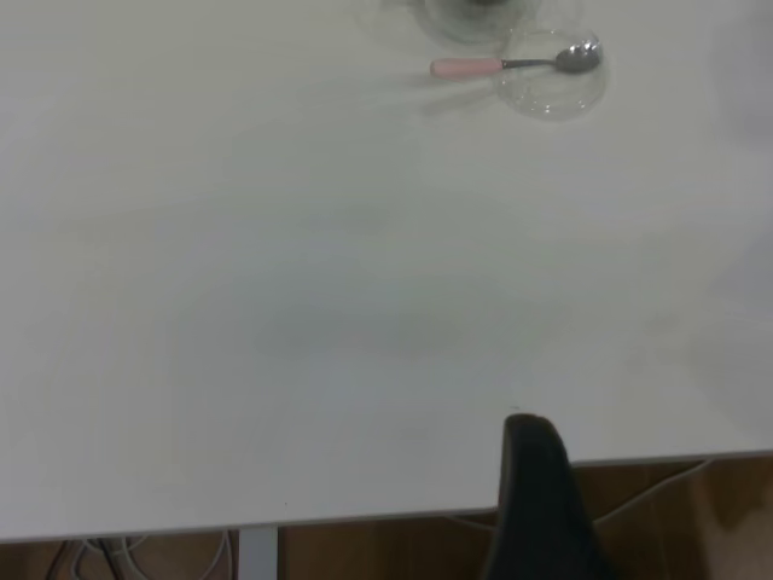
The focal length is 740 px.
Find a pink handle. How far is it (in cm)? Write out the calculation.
Location: (452, 69)
Endpoints: (430, 69), (501, 69)
Apparent span = 501 − 430 = 71 px
Physical span ≈ 5.6 cm
Distance from the camera = focal length × physical span ÷ apparent span = 740 × 5.6 ÷ 71 = 58.4 cm
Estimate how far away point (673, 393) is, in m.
0.475
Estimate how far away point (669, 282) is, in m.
0.507
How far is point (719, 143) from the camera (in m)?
0.553
